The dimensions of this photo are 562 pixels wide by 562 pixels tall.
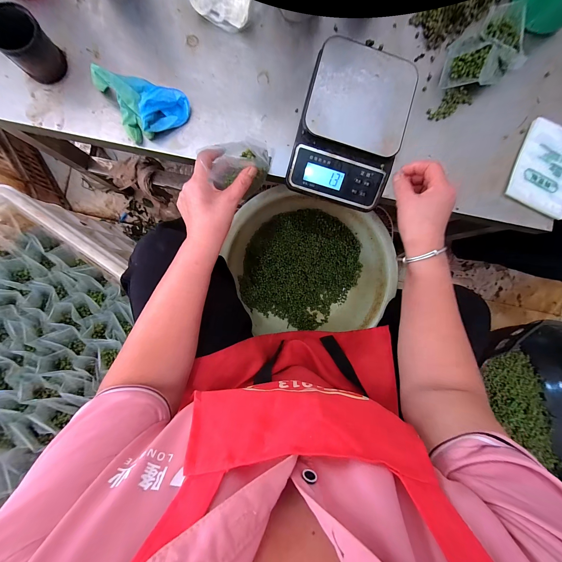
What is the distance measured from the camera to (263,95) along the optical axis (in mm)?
391

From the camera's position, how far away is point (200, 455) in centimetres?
19.8

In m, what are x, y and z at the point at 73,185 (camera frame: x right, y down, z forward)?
(-0.676, -0.310, 0.792)

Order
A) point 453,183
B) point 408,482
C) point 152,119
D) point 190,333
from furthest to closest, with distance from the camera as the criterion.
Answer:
point 453,183 → point 152,119 → point 190,333 → point 408,482

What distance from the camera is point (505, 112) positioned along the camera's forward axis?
1.402ft

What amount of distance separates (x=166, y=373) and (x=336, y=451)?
0.208m

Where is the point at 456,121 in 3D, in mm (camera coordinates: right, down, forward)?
(300, -273, 417)

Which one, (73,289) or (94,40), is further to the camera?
(73,289)

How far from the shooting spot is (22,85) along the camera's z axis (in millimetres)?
363

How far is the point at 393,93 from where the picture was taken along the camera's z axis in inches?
13.86

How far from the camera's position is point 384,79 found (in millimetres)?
351

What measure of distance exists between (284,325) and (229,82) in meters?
0.504

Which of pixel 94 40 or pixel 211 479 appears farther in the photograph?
pixel 94 40

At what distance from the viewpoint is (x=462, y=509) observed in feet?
0.531

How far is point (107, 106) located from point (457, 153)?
0.571m

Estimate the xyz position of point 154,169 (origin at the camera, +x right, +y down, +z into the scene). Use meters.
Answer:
(-0.308, -0.273, 0.593)

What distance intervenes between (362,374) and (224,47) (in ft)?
1.963

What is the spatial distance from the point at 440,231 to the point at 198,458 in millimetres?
359

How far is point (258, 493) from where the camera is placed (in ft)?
0.535

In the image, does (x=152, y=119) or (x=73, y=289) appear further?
(x=73, y=289)

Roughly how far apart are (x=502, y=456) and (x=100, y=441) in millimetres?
337

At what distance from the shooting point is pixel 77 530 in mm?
146

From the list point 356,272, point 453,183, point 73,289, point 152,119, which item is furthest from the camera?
point 356,272
